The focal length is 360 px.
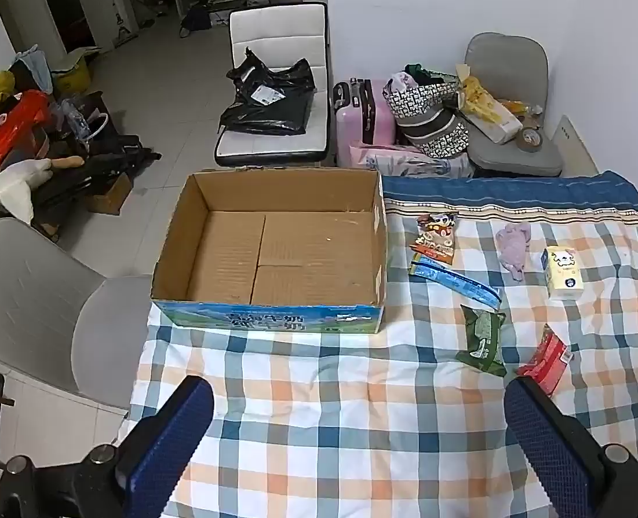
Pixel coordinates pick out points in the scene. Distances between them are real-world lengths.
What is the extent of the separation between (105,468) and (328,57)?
5.252ft

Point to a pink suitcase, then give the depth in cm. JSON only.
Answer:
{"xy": [361, 117], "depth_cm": 128.0}

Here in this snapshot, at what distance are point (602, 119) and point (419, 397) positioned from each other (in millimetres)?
1168

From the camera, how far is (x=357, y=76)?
1.43m

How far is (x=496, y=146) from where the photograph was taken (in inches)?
47.86

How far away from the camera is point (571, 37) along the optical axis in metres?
0.97

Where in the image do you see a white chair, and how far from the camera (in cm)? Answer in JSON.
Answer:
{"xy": [279, 34], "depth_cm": 125.6}

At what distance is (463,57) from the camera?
4.121 ft

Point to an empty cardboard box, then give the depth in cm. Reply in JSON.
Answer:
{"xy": [272, 249], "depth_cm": 64.0}

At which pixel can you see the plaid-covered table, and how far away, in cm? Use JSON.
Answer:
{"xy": [354, 429], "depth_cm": 45.7}

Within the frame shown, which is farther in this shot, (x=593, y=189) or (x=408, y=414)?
(x=593, y=189)

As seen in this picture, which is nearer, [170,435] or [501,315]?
[170,435]

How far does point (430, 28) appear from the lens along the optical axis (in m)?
1.18

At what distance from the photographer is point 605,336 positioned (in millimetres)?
496

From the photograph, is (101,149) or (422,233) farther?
(101,149)

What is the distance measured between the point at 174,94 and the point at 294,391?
272.6cm

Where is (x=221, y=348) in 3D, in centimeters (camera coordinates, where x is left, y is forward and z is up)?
(15.9, 54.5, -14.1)

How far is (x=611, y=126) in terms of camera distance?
2.756ft

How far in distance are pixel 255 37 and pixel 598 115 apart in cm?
137.3

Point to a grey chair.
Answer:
(41, 313)

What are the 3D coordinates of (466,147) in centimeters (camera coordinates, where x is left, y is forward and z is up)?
(-56.2, 125.3, 44.3)

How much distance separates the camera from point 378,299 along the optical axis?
1.728 feet
